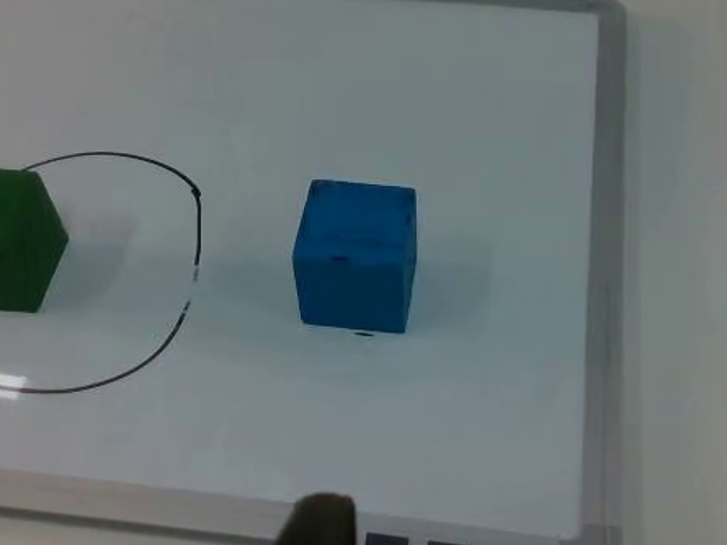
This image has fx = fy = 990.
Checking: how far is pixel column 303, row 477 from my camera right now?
About 41.8 cm from the camera.

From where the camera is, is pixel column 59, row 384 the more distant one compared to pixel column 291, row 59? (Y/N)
N

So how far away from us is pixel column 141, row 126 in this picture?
Maybe 57.1 cm.

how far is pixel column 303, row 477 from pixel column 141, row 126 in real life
My estimate is 24.8 cm.

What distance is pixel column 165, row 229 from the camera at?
It's about 51.7 cm away.

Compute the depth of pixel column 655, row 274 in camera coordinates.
Depth: 48.4 cm.

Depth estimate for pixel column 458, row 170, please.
Approximately 53.4 cm.

